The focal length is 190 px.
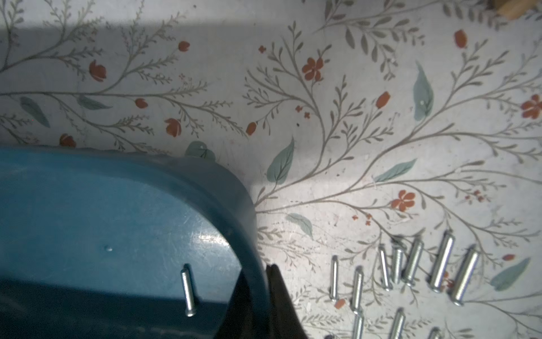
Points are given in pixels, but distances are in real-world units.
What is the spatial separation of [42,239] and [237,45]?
199 millimetres

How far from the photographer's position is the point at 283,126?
0.415 ft

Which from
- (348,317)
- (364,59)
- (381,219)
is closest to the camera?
(364,59)

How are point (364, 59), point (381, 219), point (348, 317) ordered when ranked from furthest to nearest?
point (348, 317)
point (381, 219)
point (364, 59)

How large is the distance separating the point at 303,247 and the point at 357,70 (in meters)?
0.12

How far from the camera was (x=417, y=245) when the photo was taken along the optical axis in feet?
0.46

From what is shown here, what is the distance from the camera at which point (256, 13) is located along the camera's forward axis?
4.40 inches

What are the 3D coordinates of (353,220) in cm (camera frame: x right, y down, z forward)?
(6.7, 3.8, 14.1)

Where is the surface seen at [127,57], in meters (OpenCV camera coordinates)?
(-0.085, -0.064, 0.119)

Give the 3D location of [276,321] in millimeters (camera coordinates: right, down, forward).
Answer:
(4, 49, 64)

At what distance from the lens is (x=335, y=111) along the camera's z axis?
0.404 feet

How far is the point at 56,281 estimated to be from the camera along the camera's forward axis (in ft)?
0.52

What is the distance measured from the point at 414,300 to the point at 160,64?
0.25 metres

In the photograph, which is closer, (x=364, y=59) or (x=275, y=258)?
(x=364, y=59)

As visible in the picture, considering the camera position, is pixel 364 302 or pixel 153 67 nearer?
pixel 153 67

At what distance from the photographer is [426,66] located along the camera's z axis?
0.12 m

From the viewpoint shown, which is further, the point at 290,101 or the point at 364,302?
the point at 364,302

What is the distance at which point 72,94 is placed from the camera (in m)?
0.13

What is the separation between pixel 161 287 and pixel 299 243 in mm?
117

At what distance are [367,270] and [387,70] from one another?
5.37 inches

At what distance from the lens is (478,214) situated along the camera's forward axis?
0.14 metres

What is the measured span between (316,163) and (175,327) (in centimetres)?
17.0

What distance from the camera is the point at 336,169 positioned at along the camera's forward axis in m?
0.13
